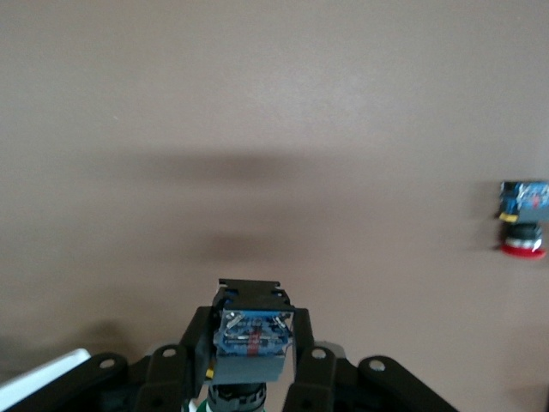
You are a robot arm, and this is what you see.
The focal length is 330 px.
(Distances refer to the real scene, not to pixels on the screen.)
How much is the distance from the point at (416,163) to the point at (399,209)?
about 2.0 inches
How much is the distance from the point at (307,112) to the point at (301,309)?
about 9.0 inches
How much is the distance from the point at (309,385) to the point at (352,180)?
about 10.8 inches
